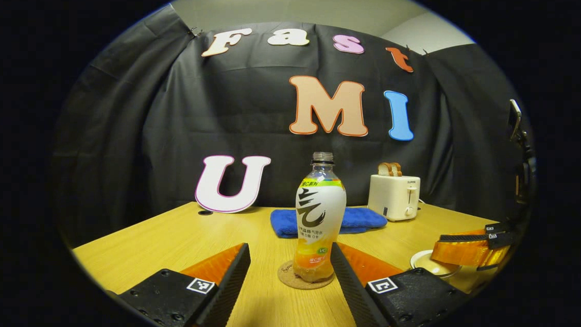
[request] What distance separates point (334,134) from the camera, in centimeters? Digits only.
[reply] 69.8
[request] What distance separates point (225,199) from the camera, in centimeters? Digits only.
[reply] 57.4
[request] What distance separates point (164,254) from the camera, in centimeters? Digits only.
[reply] 19.3
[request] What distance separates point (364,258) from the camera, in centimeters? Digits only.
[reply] 10.0
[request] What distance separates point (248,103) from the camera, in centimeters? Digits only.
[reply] 69.2
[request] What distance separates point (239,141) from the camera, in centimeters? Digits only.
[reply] 69.5
